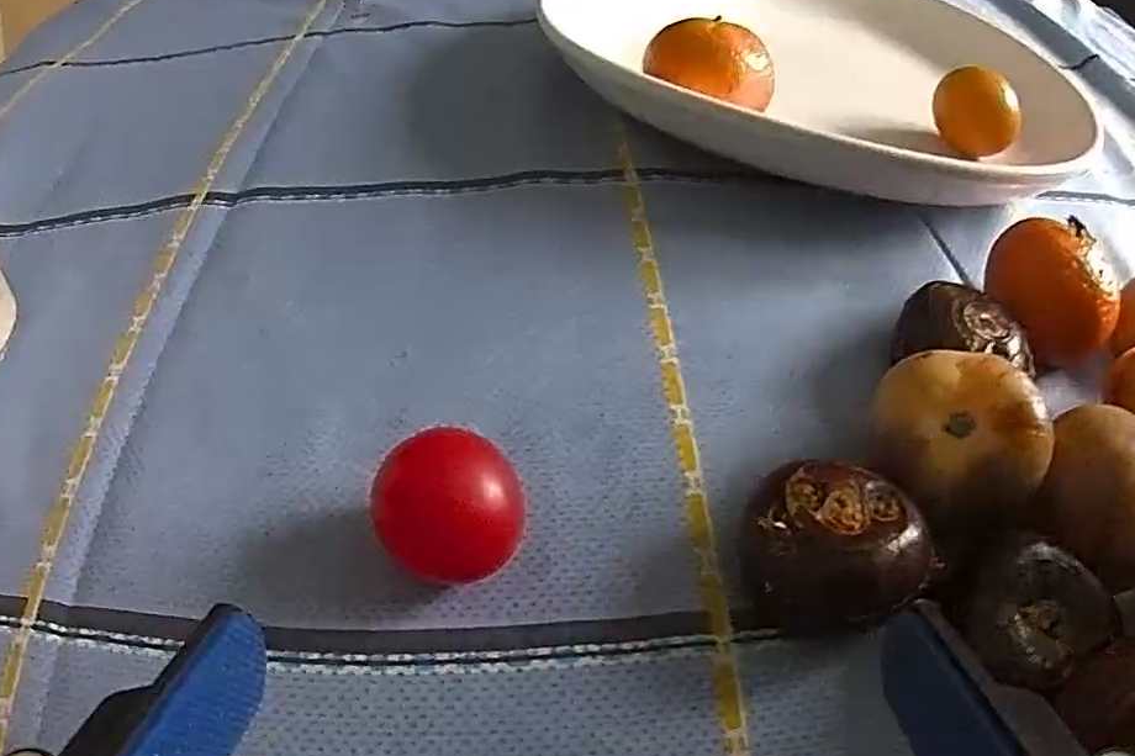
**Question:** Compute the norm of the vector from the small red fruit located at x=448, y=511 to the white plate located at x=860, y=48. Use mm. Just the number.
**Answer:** 344

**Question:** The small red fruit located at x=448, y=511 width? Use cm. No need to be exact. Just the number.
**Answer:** 3

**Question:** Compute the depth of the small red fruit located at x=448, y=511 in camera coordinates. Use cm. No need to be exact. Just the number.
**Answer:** 14

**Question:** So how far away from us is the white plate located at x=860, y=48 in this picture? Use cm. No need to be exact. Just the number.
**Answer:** 35

